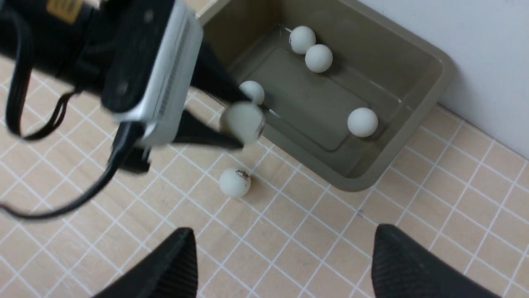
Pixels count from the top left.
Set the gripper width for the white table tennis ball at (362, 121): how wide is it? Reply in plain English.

The breadth of the white table tennis ball at (362, 121) is about 4.0 centimetres.

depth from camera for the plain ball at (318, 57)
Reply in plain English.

The distance from the camera to the plain ball at (318, 57) is 53.8 centimetres.

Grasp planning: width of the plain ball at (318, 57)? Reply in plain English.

The plain ball at (318, 57) has a width of 4.0 centimetres.

